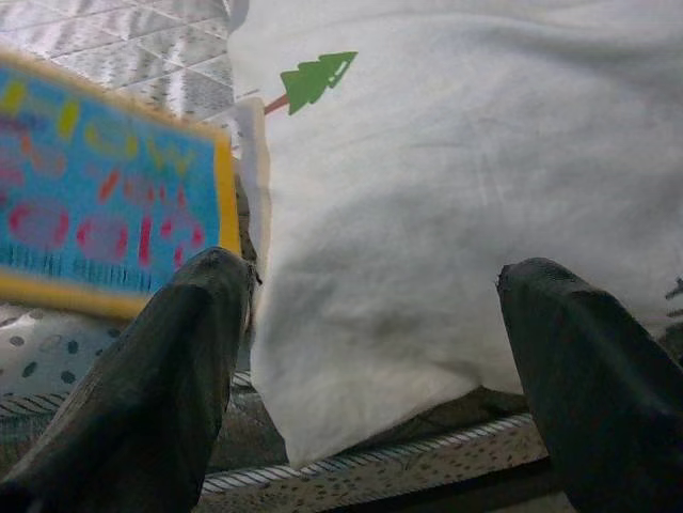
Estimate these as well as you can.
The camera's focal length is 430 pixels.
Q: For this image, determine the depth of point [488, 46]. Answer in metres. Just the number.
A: 0.204
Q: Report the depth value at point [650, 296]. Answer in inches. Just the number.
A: 7.9
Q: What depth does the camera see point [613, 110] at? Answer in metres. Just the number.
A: 0.191
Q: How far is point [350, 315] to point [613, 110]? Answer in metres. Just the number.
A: 0.151
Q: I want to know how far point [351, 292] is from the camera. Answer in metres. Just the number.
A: 0.209
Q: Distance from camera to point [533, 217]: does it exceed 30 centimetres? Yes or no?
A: No
